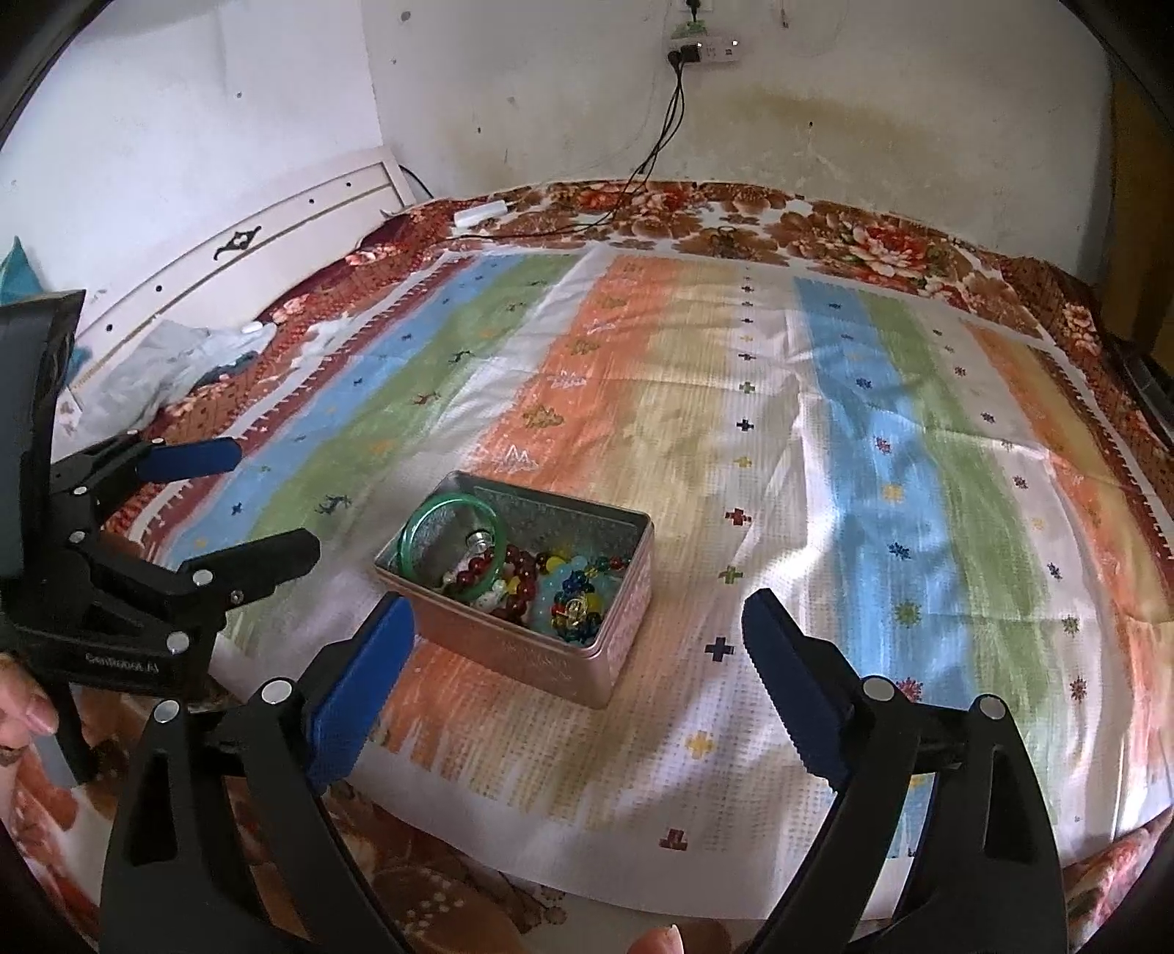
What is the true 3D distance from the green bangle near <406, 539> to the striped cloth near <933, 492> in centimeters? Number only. 41.9
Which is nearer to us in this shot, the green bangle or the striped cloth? green bangle
